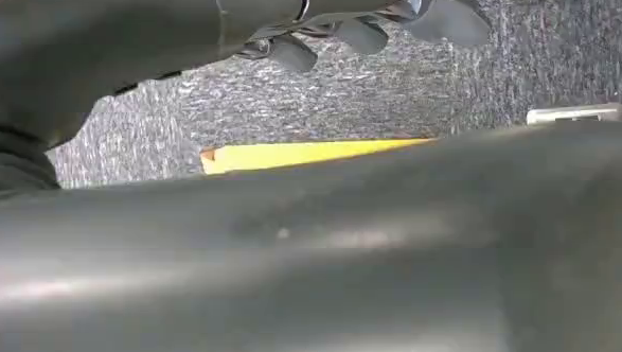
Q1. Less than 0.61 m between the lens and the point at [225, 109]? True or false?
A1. False.

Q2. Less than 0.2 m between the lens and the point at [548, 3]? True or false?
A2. False.

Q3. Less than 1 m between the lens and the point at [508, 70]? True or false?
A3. True.

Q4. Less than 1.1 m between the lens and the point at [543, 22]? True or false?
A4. True.

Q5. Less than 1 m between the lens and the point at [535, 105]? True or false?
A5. True.

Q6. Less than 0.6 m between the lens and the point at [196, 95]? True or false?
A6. False.

